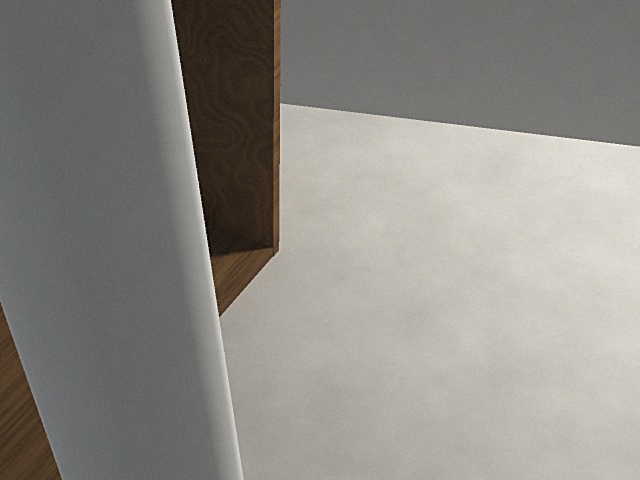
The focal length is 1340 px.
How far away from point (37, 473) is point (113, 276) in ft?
1.95

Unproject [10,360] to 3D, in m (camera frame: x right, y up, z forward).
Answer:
(-0.215, -0.084, 0.934)

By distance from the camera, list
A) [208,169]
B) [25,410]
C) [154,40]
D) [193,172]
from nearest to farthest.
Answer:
[154,40], [193,172], [25,410], [208,169]

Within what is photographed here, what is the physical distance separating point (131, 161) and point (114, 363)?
0.06 meters

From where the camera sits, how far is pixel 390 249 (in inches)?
41.60

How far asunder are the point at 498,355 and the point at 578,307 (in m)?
0.09

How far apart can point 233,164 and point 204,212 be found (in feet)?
0.20

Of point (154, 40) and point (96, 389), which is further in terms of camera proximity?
point (96, 389)

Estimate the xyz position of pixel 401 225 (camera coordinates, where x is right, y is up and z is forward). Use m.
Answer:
(0.066, 0.012, 1.081)

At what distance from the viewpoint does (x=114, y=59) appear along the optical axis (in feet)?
0.83

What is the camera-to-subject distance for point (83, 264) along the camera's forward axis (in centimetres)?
28.9

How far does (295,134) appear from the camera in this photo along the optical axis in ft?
3.87

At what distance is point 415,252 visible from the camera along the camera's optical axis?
1054mm

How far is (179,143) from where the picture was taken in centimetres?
28.7

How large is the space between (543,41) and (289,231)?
1.75 metres

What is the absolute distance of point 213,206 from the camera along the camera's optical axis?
1.05 metres

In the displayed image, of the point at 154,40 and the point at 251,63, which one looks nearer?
the point at 154,40

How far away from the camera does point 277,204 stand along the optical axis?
40.21 inches

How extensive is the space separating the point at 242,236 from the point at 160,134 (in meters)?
0.77

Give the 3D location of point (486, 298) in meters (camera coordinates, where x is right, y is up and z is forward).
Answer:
(0.126, -0.044, 1.013)

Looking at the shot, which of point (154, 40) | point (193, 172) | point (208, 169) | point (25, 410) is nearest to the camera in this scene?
point (154, 40)

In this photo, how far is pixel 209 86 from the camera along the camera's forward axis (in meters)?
0.98

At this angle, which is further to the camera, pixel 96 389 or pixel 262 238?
pixel 262 238
